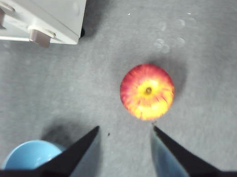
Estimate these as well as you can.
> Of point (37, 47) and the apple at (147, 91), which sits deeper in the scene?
point (37, 47)
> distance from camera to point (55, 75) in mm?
372
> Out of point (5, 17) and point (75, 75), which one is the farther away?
point (75, 75)
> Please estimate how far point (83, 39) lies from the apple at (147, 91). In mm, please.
169
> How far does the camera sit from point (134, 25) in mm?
338
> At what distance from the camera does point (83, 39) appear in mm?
364
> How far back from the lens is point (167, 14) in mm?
324
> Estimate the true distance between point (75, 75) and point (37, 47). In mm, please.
97
